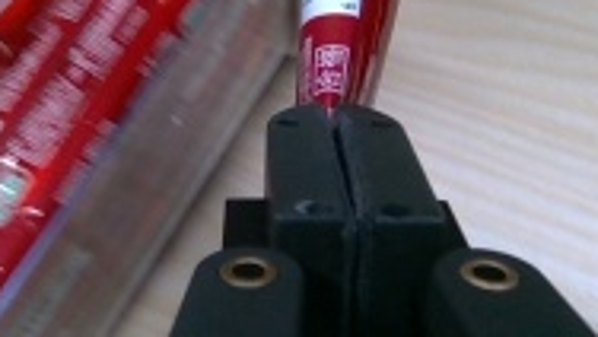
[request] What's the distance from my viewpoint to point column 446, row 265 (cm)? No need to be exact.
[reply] Approximately 7cm.
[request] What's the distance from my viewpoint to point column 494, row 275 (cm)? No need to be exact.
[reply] Approximately 7cm.
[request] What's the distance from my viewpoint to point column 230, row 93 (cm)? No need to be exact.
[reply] Approximately 19cm.
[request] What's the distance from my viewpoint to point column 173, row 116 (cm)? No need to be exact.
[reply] Approximately 16cm.
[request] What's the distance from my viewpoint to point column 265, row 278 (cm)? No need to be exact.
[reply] Approximately 7cm.
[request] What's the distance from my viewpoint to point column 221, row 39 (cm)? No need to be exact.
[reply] Approximately 17cm.
